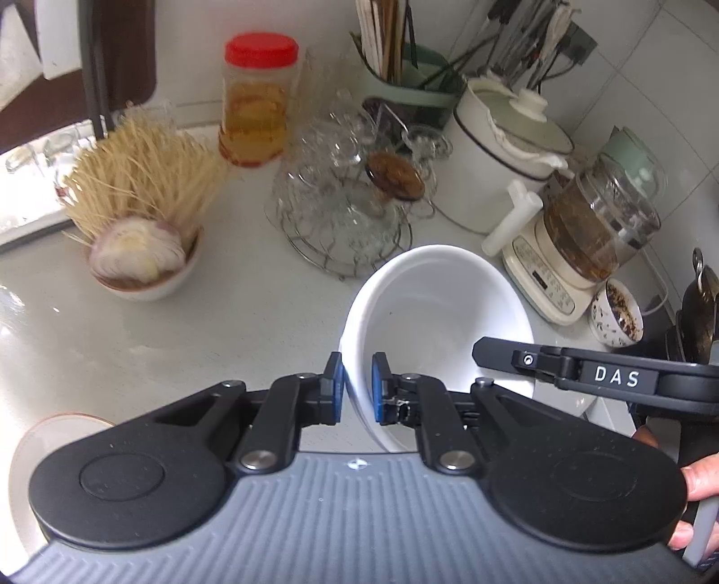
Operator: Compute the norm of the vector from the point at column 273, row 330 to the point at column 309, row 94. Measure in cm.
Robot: It's about 31.0 cm.
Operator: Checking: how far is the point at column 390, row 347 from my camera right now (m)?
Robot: Estimated at 0.199 m.
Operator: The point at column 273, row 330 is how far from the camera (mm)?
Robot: Looks like 321 mm.
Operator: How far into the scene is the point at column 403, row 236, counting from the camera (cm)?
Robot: That's 43.4 cm.
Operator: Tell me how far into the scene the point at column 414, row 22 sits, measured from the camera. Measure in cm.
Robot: I'd estimate 40.7 cm.
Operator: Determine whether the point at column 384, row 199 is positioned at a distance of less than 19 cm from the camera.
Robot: no
